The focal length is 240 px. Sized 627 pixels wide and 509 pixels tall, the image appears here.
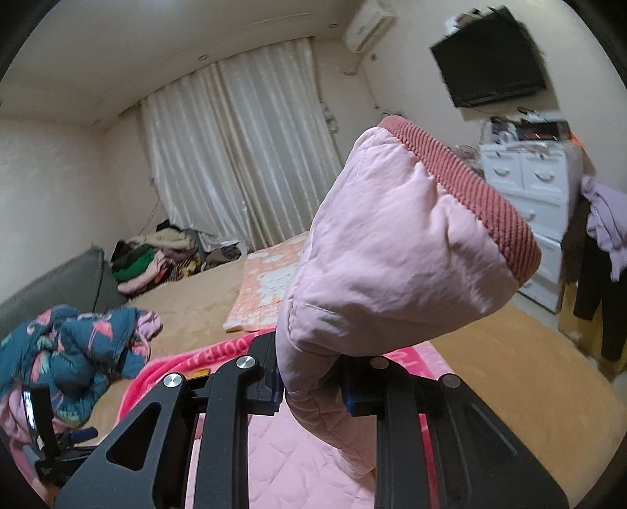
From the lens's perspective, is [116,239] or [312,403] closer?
[312,403]

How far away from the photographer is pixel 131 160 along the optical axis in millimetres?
2256

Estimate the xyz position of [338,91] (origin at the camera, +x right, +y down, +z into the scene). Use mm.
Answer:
(329, -2009, 2407)

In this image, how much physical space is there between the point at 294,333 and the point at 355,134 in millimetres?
3010

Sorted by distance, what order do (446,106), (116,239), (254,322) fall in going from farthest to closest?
(116,239), (446,106), (254,322)

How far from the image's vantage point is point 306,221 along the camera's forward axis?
280.3cm

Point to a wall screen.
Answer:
(490, 58)

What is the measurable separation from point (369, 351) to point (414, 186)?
5.0 centimetres

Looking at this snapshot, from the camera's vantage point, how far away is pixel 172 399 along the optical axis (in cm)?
5.4

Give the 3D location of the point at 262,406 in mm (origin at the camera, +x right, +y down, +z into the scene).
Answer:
(-16, 48, 65)

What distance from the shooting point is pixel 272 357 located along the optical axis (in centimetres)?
8.3

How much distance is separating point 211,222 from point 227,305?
1.880 m

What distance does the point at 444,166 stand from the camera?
2.42 inches

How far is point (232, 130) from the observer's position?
7.544 ft

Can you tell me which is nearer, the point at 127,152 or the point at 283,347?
the point at 283,347

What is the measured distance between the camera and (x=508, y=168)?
83.4 cm

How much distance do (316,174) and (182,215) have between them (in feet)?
5.411

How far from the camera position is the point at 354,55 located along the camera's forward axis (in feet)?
6.956
